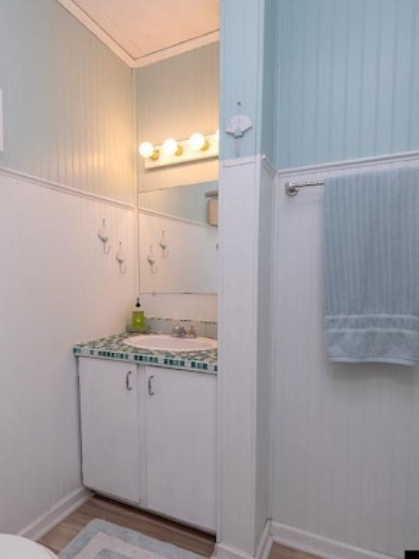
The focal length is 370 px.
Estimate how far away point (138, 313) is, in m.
2.322
